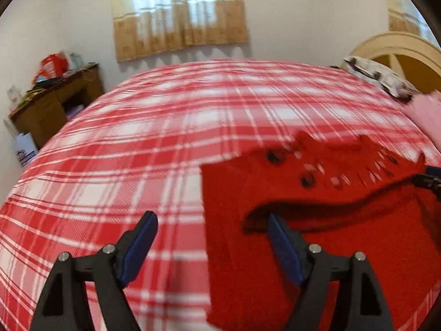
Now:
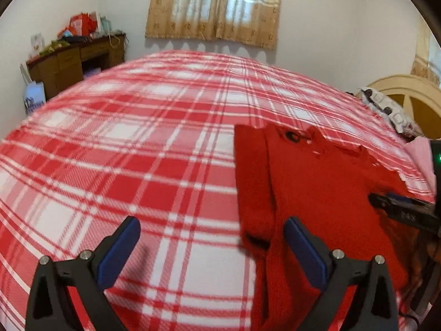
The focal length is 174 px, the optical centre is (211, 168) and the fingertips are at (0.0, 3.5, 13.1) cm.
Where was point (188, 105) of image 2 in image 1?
[154, 144]
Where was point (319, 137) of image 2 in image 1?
[310, 143]
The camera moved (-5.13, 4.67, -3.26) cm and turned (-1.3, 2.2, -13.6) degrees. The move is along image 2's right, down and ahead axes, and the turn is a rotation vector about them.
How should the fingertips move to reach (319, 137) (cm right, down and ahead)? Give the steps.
In image 1: (310, 143)
Lens distortion: too large to triangulate
Estimated depth ≈ 25.9 cm
Right of the camera ≈ 19.1 cm
Down from the camera ≈ -5.3 cm
Offset = (right, down, depth) − fingertips = (19.1, -5.3, 25.9) − (0.0, 3.5, 13.1) = (19.1, -8.8, 12.8) cm
Between the fingers? no
